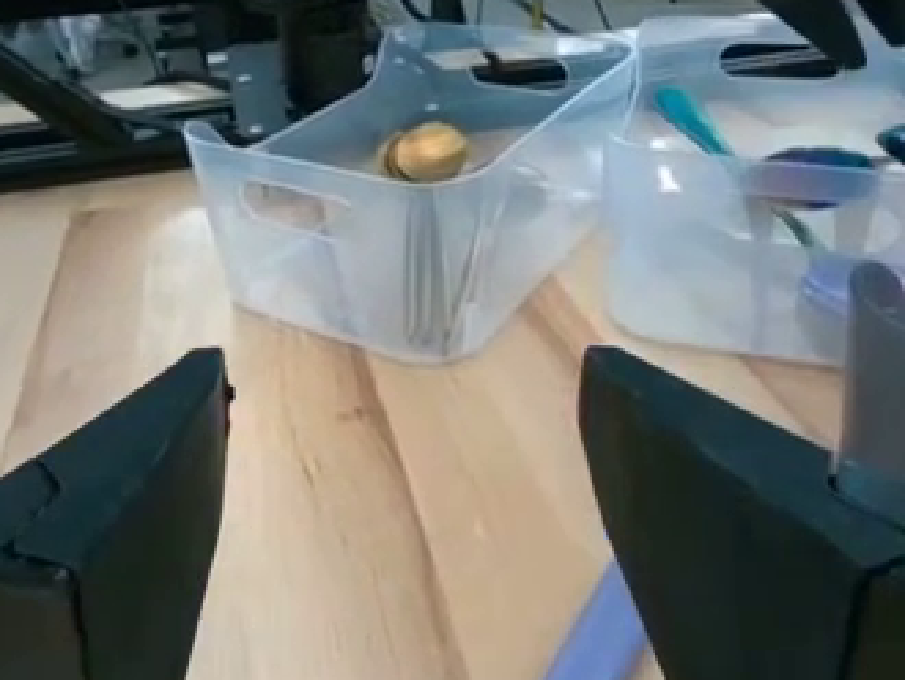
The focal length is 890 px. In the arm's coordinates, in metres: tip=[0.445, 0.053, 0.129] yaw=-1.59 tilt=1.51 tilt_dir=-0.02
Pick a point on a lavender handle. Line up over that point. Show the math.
Lavender handle: pixel (604, 642)
Where the gripper would land: below the picture
Error right in the picture ≈ 0.048 m
Error up in the picture ≈ 0.070 m
Picture right, in the arm's axes = (cos(yaw), sin(yaw)) = (cos(-1.59), sin(-1.59)) = (-0.019, -1.000)
Picture up, in the arm's axes = (-sin(yaw), cos(yaw)) = (1.000, -0.019)
Move = error right × picture right + error up × picture up = 0.048 × (-0.019, -1.000) + 0.070 × (1.000, -0.019) = (0.069, -0.049) m
Goal = tip + move = (0.445, 0.053) + (0.069, -0.049) = (0.514, 0.004) m
Length of the move = √(0.069² + (-0.049)²) = 0.085 m
Lined up before the move (within 0.02 m)? 0.085 ≥ 0.02, so no
